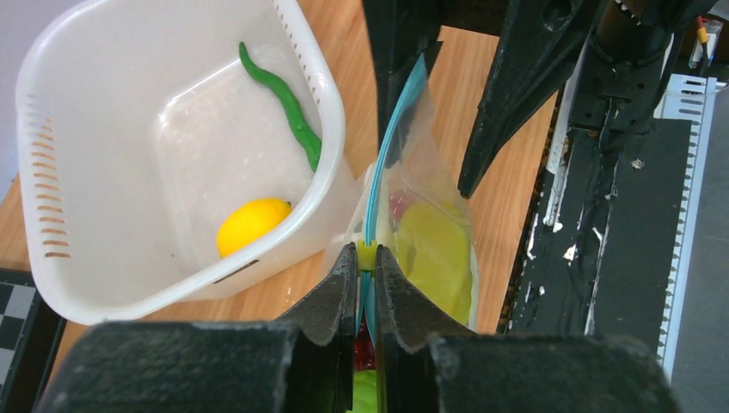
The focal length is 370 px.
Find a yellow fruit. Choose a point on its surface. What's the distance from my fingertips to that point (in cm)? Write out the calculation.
Where the fingertips would meet: pixel (367, 254), depth ~ 14.9 cm
Yellow fruit: pixel (264, 212), depth ~ 36.8 cm
Ahead = object depth - fingertip depth = 36.8 - 14.9 = 21.9 cm
Right of the fingertips ~ -10.5 cm
Down from the fingertips ~ -1.5 cm
Distance = sqrt(ahead**2 + right**2 + down**2) = sqrt(21.9**2 + (-10.5)**2 + (-1.5)**2) = 24.3 cm
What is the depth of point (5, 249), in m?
0.518
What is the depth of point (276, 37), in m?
0.464
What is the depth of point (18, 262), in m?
0.506
